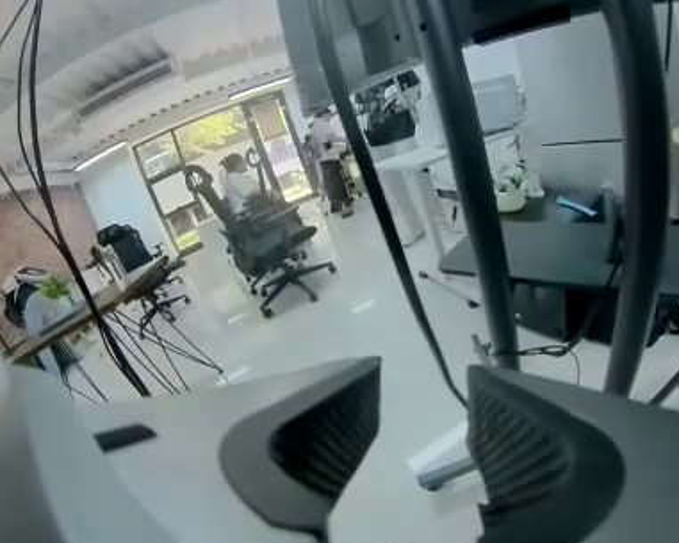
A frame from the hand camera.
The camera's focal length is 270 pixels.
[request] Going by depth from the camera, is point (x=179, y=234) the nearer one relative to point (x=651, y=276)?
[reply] no
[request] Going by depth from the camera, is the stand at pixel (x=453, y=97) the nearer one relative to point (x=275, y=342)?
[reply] yes
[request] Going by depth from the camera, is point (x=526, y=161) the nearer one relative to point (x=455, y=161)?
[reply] no
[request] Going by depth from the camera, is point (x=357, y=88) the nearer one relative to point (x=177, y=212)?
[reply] yes
